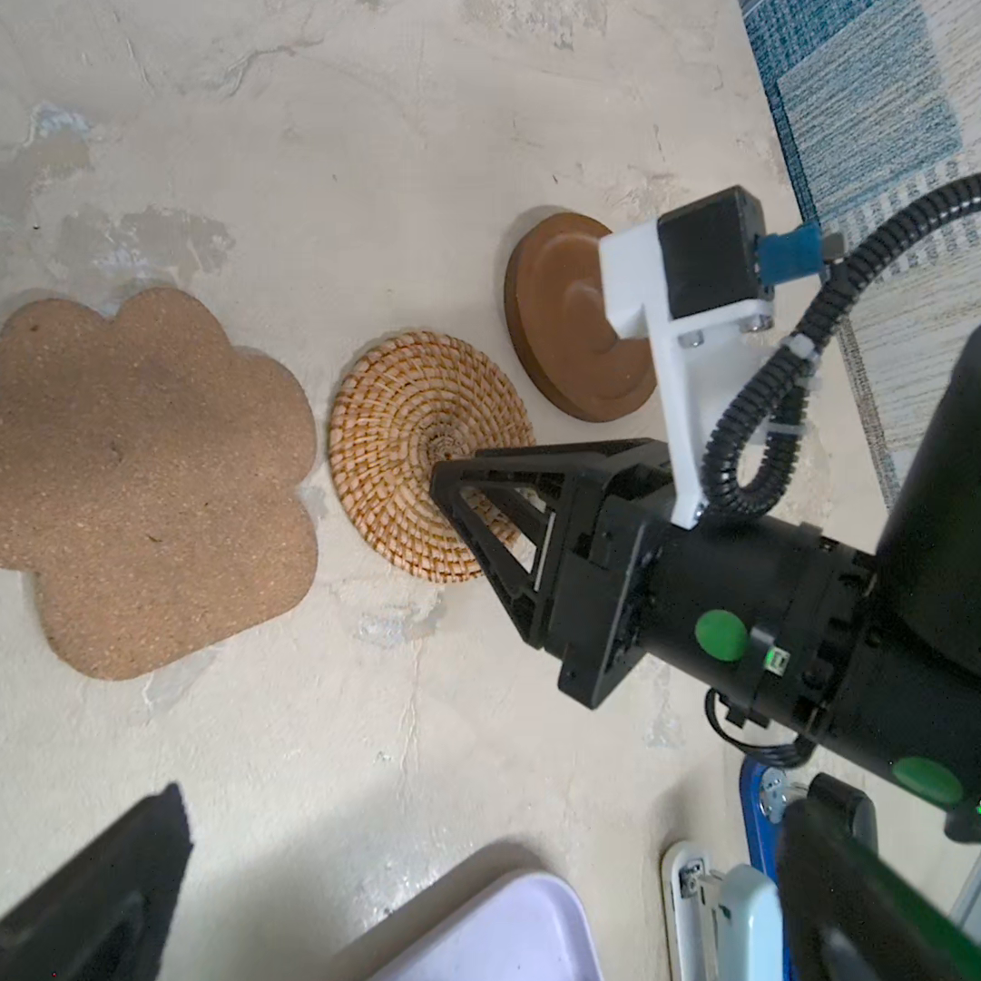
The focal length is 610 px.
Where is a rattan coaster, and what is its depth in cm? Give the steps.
Pixel: (426, 404)
Endpoints: (380, 554), (466, 343)
Size in the image = sqrt((466 - 380)^2 + (554 - 343)^2) = 228 px
True size: about 10.3 cm
Distance = focal length * true size / size in the image = 610 * 10.3 / 228 = 27.6 cm
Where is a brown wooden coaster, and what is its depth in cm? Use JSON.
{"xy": [117, 484], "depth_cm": 20.6}
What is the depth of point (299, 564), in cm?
23.3
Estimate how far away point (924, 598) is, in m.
0.141
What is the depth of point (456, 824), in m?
0.257
